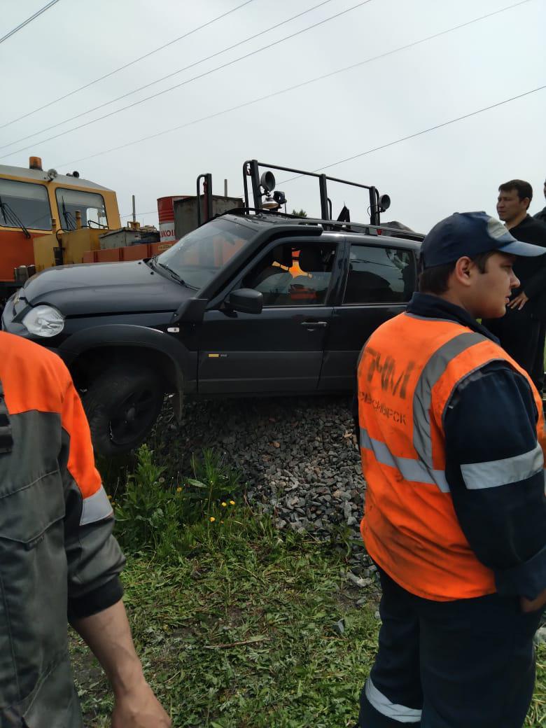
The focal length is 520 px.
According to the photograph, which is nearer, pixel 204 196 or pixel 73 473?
pixel 73 473

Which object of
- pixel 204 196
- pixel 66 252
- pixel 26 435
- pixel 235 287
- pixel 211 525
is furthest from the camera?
pixel 66 252

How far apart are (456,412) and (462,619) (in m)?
0.59

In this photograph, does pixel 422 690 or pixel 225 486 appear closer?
pixel 422 690

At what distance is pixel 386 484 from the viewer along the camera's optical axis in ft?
5.48

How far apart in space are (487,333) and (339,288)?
3.11m

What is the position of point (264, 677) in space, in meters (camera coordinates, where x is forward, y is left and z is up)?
(2.47, 0.04, -1.48)

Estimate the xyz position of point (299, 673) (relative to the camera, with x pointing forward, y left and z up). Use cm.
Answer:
(249, -12, -147)

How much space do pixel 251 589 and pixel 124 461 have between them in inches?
66.6

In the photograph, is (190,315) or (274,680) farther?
(190,315)

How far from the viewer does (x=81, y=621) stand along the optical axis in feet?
3.66

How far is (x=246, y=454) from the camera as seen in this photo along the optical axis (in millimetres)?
4449

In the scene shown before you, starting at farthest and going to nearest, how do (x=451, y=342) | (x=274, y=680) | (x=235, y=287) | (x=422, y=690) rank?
(x=235, y=287) → (x=274, y=680) → (x=422, y=690) → (x=451, y=342)

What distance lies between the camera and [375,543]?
1.79 meters

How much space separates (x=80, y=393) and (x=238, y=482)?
4.71 feet

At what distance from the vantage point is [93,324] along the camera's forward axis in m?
3.93

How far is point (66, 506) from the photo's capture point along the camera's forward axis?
1.10m

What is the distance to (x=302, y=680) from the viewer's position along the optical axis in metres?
2.44

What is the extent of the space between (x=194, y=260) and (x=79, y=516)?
152 inches

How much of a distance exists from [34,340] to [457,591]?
332 centimetres

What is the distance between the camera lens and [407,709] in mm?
1767

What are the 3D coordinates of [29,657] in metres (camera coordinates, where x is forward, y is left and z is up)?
(0.88, 0.41, -0.49)

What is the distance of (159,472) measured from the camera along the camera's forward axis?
12.9 ft
